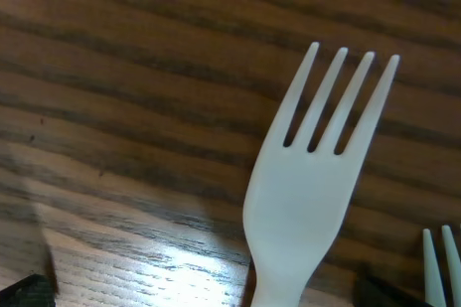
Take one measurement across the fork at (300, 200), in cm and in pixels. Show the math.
Actual size ≈ 2.7 cm
Opposite edges: (249, 182), (344, 216)
Size in the image = √((344 - 249)² + (216 - 182)²) = 101 px
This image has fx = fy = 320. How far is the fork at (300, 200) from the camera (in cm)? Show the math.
Distance = focal length × actual size / size in the image = 320 × 2.7 / 101 = 8.6 cm
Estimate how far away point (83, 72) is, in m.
0.078
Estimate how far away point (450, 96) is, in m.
0.077
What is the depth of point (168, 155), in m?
0.084
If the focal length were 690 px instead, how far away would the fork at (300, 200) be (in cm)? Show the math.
Distance = focal length × actual size / size in the image = 690 × 2.7 / 101 = 18.4 cm
